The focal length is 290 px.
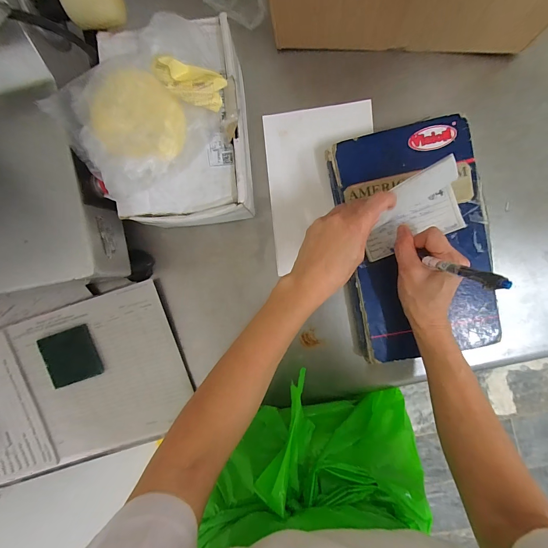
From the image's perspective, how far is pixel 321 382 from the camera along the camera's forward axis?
430 millimetres

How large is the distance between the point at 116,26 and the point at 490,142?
0.45 meters

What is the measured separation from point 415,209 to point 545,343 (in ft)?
0.81

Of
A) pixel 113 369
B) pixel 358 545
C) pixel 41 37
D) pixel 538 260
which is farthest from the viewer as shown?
pixel 113 369

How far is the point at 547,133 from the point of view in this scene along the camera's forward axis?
0.36m

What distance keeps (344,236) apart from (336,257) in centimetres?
2.2

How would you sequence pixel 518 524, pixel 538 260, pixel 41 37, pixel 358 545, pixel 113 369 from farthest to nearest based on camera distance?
pixel 113 369
pixel 538 260
pixel 41 37
pixel 518 524
pixel 358 545

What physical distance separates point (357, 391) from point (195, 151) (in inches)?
14.82

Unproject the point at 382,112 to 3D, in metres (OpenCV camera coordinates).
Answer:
(0.136, -0.203, 0.369)

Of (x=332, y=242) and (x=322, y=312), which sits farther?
(x=322, y=312)

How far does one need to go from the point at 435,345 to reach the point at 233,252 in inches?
10.54

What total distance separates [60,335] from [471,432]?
51.9 cm

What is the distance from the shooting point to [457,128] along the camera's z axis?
34.0 centimetres

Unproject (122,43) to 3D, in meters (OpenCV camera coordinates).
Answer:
(-0.163, -0.247, 0.315)

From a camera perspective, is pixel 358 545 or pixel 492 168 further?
pixel 492 168

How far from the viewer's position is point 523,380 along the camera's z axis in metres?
1.09

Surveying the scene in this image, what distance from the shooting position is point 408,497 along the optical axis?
32.1 centimetres

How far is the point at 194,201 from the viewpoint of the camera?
0.33 meters

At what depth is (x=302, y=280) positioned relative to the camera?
0.29 meters

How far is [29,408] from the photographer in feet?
1.43

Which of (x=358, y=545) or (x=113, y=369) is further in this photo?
(x=113, y=369)

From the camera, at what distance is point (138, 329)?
410mm

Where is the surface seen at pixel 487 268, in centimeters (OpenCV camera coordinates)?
(25.4, -0.7, 34.9)
